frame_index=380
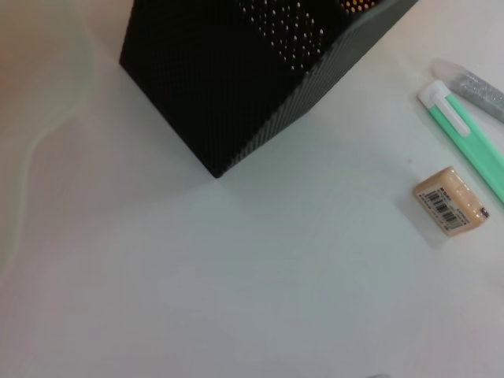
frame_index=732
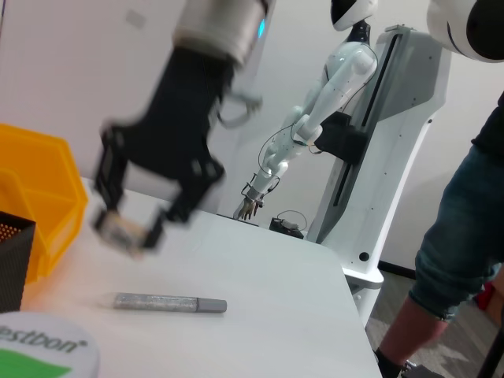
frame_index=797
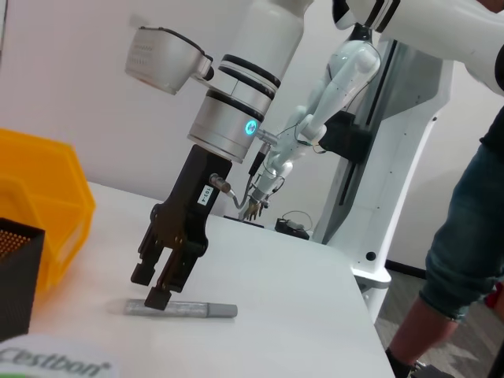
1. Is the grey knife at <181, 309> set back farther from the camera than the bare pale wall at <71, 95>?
no
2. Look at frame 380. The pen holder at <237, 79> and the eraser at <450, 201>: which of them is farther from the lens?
the eraser
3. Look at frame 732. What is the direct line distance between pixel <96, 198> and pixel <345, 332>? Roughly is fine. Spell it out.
forty centimetres
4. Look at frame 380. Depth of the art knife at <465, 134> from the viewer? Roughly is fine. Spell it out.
twenty-eight centimetres
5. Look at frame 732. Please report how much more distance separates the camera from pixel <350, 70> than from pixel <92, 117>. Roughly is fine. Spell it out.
one hundred centimetres
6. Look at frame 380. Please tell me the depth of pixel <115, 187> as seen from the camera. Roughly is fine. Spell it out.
twenty centimetres
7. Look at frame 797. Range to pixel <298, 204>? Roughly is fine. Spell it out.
two hundred seventy-six centimetres
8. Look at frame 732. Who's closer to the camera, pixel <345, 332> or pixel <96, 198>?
pixel <345, 332>
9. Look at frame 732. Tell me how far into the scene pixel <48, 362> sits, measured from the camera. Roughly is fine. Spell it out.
eleven centimetres
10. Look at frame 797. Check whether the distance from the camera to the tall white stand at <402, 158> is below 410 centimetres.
yes
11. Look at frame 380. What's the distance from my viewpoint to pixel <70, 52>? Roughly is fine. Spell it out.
twenty-one centimetres
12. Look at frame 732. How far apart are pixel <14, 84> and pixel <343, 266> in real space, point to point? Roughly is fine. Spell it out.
one hundred sixty-three centimetres
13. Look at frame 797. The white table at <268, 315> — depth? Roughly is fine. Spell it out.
fifty-two centimetres
